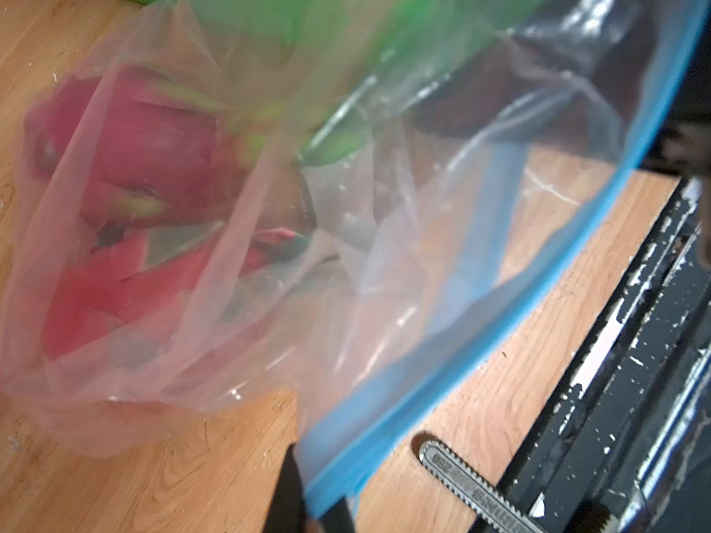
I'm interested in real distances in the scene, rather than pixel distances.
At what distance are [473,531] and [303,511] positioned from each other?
0.727ft

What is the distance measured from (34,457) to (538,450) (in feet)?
1.085

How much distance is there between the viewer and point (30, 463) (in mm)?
215

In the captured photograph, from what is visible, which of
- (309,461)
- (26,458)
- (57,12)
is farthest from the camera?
(57,12)

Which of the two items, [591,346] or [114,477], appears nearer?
[114,477]

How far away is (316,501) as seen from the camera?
0.241ft

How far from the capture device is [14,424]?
0.710 feet

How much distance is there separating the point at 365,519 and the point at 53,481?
0.674 feet

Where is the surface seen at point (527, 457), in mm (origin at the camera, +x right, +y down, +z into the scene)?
(107, 114, 254)

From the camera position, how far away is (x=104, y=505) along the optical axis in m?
0.219

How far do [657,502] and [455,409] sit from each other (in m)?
0.131

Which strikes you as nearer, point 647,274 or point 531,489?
point 531,489

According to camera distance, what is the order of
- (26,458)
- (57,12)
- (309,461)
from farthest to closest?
1. (57,12)
2. (26,458)
3. (309,461)

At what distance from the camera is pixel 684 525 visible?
25.8 centimetres

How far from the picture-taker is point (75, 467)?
8.61 inches

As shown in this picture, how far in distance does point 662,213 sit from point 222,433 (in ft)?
1.082

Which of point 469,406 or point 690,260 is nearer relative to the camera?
point 469,406

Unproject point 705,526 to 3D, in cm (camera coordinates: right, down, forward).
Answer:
(21.1, 14.9, 25.9)

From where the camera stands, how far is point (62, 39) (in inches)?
9.58

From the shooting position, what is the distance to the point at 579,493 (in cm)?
25.5

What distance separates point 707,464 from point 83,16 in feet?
1.705

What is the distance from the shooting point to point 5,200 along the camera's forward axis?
0.228 meters

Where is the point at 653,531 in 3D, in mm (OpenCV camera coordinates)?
(179, 152, 255)
